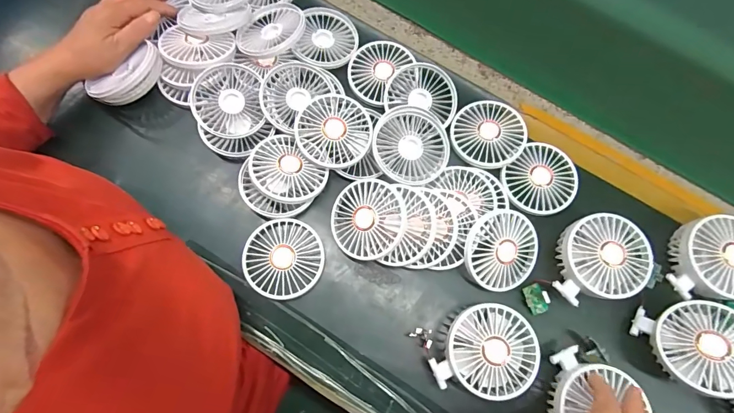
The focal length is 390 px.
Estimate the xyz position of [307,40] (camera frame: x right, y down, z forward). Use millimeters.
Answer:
(-76, -210, 490)

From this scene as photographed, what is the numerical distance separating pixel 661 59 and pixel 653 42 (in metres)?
0.027

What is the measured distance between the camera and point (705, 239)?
1.342 ft

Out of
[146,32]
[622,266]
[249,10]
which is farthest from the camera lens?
[249,10]

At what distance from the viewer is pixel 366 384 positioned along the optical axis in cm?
40.4

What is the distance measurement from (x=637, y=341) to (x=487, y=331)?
0.178 meters

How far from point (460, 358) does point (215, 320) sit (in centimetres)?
22.9

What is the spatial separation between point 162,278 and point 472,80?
416 millimetres

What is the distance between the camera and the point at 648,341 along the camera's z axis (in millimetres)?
415

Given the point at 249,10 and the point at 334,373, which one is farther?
the point at 249,10

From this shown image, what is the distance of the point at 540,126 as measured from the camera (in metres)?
0.481

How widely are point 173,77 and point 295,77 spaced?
146 millimetres

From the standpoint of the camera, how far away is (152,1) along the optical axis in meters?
0.458

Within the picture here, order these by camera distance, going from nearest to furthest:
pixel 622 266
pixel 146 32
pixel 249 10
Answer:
pixel 622 266 < pixel 146 32 < pixel 249 10

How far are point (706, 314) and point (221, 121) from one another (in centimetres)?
57.1

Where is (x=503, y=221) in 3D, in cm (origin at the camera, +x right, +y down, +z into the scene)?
(14.5, 1.6, 41.4)

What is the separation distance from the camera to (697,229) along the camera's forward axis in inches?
16.25

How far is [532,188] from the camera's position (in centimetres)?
45.2

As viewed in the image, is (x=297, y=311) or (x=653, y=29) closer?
(x=297, y=311)

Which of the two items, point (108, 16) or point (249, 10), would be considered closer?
point (108, 16)

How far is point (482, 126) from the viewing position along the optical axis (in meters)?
0.466

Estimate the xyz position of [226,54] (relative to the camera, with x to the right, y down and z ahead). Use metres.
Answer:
(-0.168, -0.182, 0.463)

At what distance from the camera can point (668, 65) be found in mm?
515
